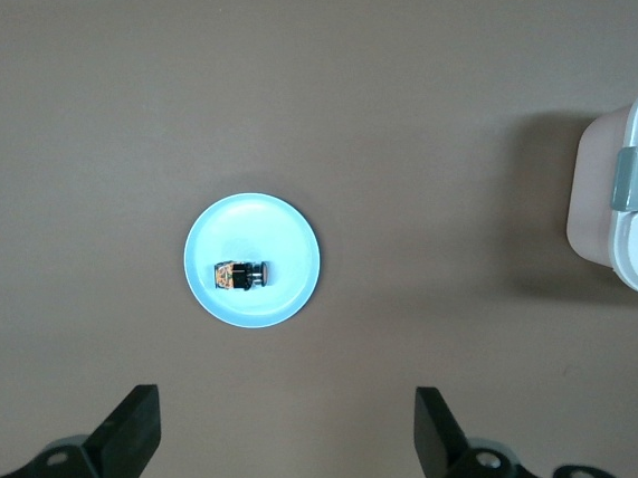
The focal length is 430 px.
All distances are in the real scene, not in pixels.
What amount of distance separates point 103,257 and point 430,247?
461 mm

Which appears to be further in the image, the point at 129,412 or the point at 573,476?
the point at 129,412

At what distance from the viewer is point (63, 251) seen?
1.989 feet

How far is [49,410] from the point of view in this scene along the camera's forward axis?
2.057ft

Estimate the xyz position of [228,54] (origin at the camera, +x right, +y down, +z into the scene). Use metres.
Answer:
(-0.121, -0.247, 0.580)

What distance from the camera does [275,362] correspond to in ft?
2.031

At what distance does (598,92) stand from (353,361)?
19.47 inches

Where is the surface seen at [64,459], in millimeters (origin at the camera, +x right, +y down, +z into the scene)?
(-62, 53, 102)

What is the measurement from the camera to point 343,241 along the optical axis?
60.3 centimetres

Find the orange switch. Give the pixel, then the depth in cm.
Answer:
[243, 275], 57.1 cm

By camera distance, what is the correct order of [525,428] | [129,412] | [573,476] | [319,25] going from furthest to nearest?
[525,428]
[319,25]
[129,412]
[573,476]

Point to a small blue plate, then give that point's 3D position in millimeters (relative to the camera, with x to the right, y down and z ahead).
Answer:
[277, 226], at (-57, -17, 597)

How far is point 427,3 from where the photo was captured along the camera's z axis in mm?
573

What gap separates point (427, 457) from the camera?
0.435 ft

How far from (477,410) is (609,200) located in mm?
339

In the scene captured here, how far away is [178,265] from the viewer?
1.995 ft

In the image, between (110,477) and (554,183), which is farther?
(554,183)

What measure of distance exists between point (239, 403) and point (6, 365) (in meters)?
0.348

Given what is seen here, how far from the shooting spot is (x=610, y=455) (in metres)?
0.628
